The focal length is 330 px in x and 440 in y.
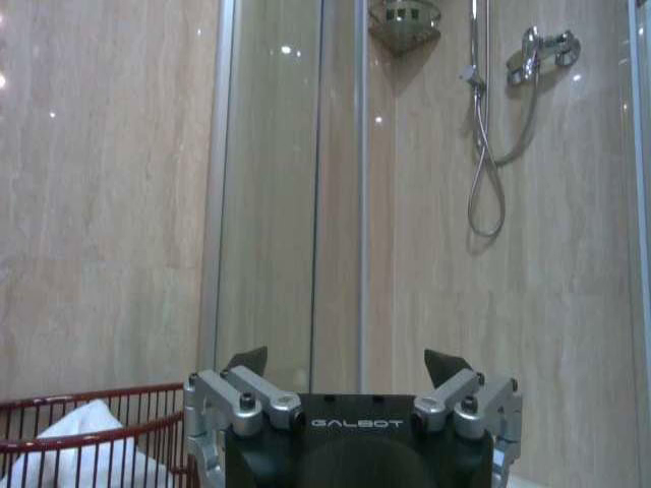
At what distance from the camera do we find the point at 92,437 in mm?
450

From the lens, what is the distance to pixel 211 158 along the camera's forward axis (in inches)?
33.36

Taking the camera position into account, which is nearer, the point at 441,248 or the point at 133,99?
the point at 133,99

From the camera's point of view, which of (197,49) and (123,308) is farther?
(197,49)

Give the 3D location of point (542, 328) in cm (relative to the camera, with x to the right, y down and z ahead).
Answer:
(65.5, 18.7, 102.7)

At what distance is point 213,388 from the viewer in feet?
0.472

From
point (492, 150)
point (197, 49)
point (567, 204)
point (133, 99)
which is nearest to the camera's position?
point (133, 99)

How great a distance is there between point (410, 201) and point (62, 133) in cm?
113.3

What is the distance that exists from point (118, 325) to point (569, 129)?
1313 mm

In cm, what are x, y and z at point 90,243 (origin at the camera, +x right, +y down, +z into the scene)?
(-49.4, -0.9, 66.3)

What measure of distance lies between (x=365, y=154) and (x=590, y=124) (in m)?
0.852

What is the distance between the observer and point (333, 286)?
1.890ft

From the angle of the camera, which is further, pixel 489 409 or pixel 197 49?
pixel 197 49

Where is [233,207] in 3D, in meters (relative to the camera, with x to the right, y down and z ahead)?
(-0.249, -0.078, 0.827)

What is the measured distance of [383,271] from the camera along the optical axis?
4.455 ft

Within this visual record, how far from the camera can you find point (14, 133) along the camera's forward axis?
1.950 feet

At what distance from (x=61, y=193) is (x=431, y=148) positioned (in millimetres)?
1197

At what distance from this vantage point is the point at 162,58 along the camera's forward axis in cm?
77.9

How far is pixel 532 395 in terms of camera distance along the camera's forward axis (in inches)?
39.97

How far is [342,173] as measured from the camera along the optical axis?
595mm

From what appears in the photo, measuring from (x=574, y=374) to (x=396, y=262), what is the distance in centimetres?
65.6

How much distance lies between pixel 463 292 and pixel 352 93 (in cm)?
80.9

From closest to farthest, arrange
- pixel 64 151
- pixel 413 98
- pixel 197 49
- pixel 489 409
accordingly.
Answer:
pixel 489 409 < pixel 64 151 < pixel 197 49 < pixel 413 98
